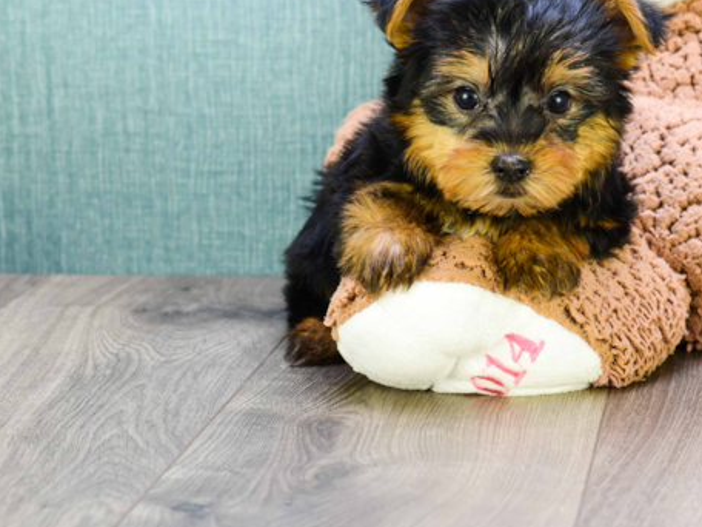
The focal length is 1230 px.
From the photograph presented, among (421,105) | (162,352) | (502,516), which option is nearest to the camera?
(502,516)

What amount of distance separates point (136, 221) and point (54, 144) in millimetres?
269

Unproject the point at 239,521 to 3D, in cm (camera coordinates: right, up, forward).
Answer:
(-14, -32, 158)

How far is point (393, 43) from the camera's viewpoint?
1929 millimetres

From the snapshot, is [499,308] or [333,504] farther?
[499,308]

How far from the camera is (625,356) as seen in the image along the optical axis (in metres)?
2.02

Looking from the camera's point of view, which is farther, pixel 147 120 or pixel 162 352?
pixel 147 120

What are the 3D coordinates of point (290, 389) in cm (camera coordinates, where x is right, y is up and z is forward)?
(-10, -22, 216)

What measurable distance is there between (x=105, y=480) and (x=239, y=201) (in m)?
1.36

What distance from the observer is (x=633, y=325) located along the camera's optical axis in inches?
79.4

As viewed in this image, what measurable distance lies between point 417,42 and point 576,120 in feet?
0.90

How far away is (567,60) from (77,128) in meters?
1.60

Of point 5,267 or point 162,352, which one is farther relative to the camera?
point 5,267

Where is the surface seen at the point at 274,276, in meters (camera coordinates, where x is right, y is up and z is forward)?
(-0.18, -0.03, 3.06)

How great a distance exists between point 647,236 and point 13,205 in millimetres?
1655

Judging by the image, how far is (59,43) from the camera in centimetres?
303

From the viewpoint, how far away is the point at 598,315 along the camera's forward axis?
1993 mm

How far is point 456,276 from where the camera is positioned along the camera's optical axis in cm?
191

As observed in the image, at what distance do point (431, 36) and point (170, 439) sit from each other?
0.73 metres

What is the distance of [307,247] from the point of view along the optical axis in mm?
2240

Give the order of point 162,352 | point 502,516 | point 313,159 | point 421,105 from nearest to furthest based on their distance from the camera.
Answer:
point 502,516
point 421,105
point 162,352
point 313,159

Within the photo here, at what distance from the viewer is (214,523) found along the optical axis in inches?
62.1

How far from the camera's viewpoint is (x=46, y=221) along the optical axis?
10.3 feet
